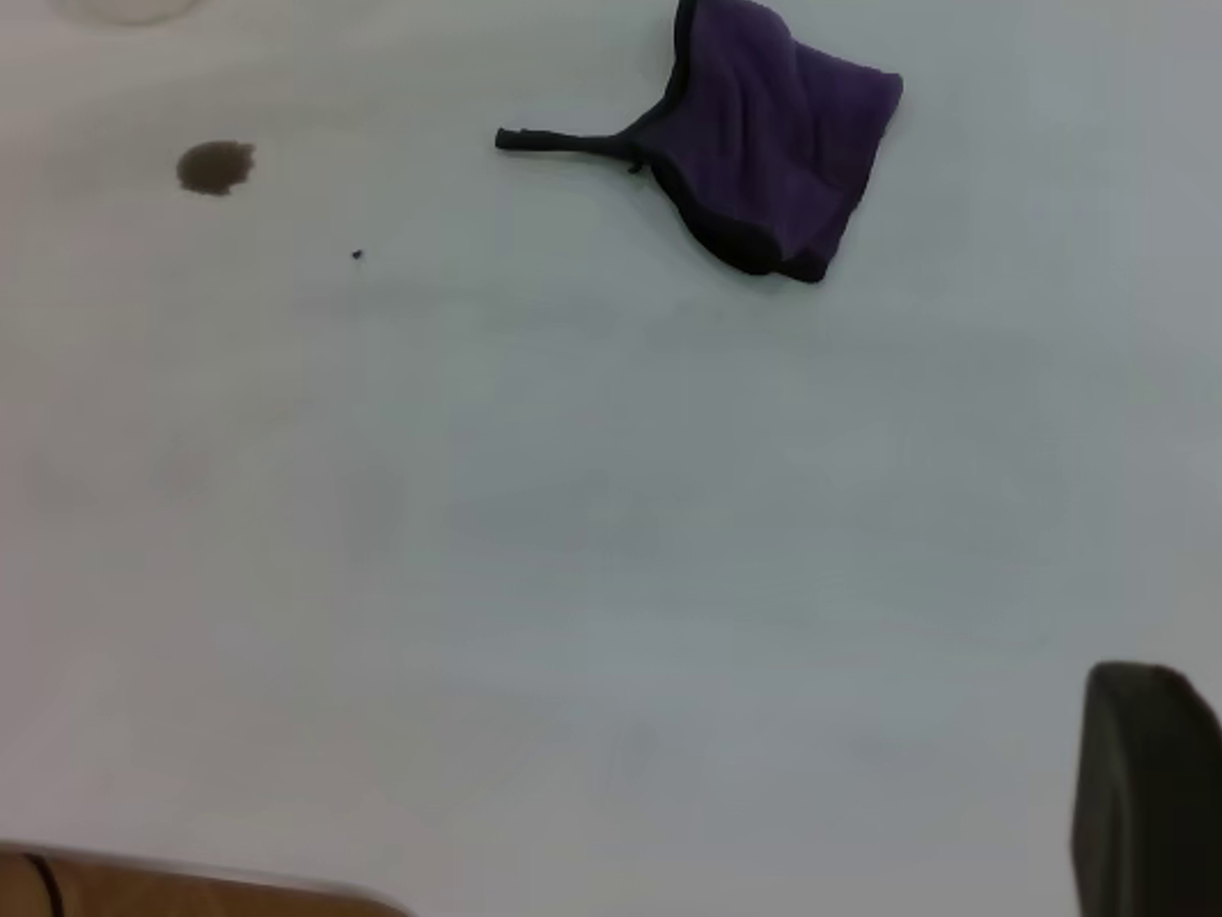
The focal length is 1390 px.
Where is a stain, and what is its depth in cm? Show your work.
Position in the image: (212, 166)
Endpoints: (177, 168), (251, 168)
Size in pixels = 251 - 177 = 74 px
True size: about 3.2 cm
Depth = focal length * true size / size in pixels = 1390 * 3.2 / 74 = 60.1 cm
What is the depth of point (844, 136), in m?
0.615
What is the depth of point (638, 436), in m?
0.543
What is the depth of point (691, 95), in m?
0.618
